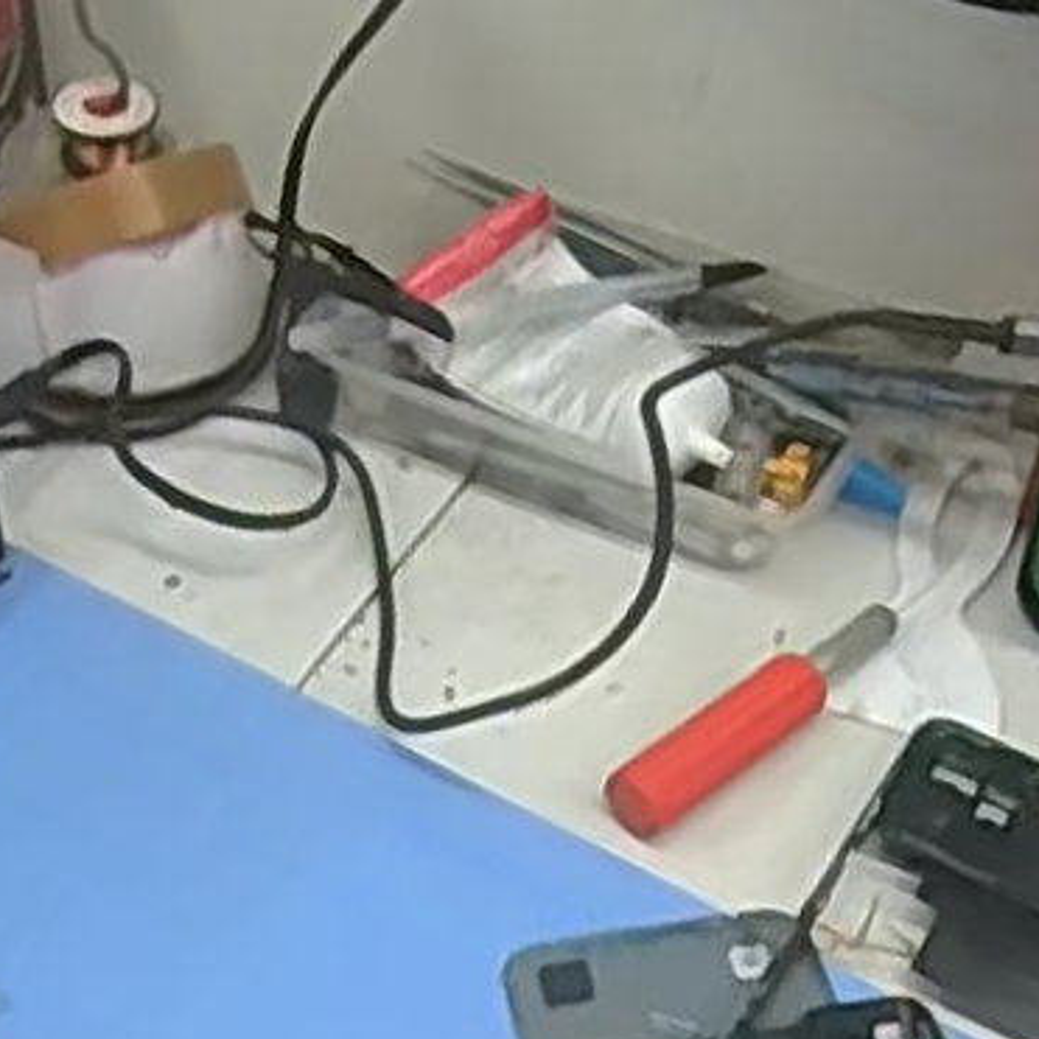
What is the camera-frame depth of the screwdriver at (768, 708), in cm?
52.1
